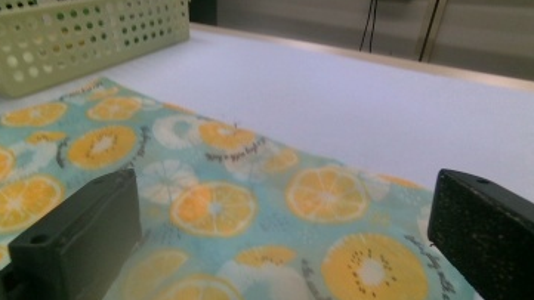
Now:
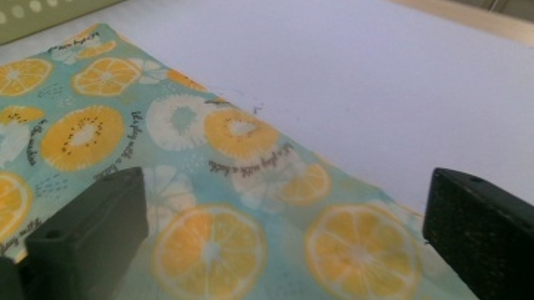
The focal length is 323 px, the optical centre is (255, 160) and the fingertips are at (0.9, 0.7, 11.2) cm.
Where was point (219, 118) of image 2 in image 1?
[210, 126]
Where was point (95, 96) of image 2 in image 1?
[108, 120]
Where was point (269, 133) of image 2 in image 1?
[249, 132]
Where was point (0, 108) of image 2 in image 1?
[29, 134]
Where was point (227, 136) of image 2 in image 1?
[218, 136]
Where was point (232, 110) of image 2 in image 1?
[219, 122]
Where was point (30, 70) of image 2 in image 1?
[49, 109]
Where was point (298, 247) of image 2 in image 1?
[280, 199]
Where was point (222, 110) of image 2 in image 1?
[211, 122]
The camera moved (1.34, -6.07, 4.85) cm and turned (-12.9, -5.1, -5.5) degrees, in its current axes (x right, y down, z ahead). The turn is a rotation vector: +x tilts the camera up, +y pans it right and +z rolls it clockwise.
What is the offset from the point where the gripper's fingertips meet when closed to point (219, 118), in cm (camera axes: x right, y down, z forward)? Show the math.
Same point in image 1: (210, 126)
Lens distortion: small
With the camera's turn undone = (210, 126) rotated by (12.9, 5.1, 5.5) degrees = (245, 47)
Disparity in y = 47 − 118 = -71 px
Pixels from centre = 47 − 160 = -113 px
Depth = (focal length × move down − pixels from centre × move ahead) / disparity = (323 × (-6.07) − (-113) × 4.85) / (-71) = (-1960.61 − (-548.05)) / (-71) = -1412.56 / (-71) = 19.9 cm
Right of the camera = (x − centre x) × depth / focal length = (219 − 255) × 19.9 / 323 = -2.2 cm
Down from the camera = (y − centre y) × depth / focal length = (118 − 160) × 19.9 / 323 = -2.6 cm
From the fingertips = (right, down, depth) − fingertips = (-2.2, -2.6, 19.9) − (0.9, 0.7, 11.2) = (-3.1, -3.3, 8.7) cm
Between the fingers? no
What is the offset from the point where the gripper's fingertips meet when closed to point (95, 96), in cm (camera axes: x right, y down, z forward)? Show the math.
Same point in image 1: (108, 120)
Lens distortion: small
With the camera's turn undone = (108, 120) rotated by (12.9, 5.1, 5.5) degrees = (142, 32)
Disparity in y = 32 − 96 = -64 px
Pixels from centre = 32 − 160 = -128 px
Depth = (focal length × move down − pixels from centre × move ahead) / disparity = (323 × (-6.07) − (-128) × 4.85) / (-64) = (-1960.61 − (-620.8)) / (-64) = -1339.81 / (-64) = 20.9 cm
Right of the camera = (x − centre x) × depth / focal length = (95 − 255) × 20.9 / 323 = -10.4 cm
Down from the camera = (y − centre y) × depth / focal length = (96 − 160) × 20.9 / 323 = -4.1 cm
From the fingertips = (right, down, depth) − fingertips = (-10.4, -4.1, 20.9) − (0.9, 0.7, 11.2) = (-11.3, -4.8, 9.7) cm
Between the fingers? no
